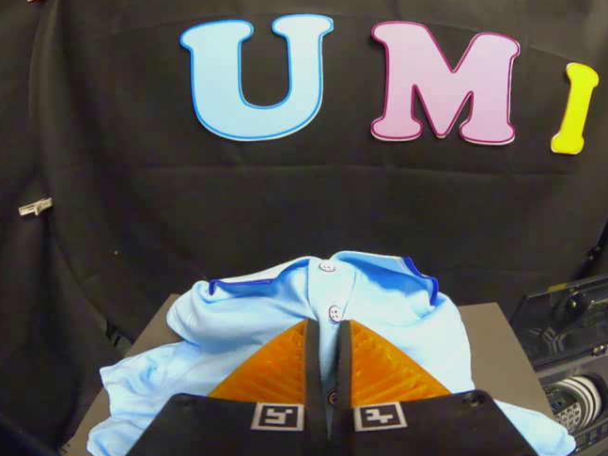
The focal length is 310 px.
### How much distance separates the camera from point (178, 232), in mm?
758 mm

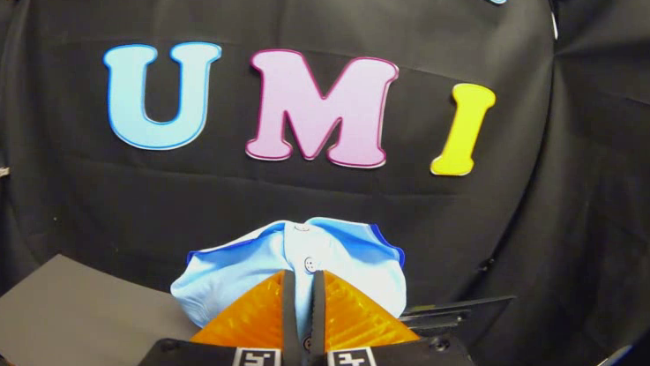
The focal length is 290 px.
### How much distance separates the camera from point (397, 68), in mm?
649 mm

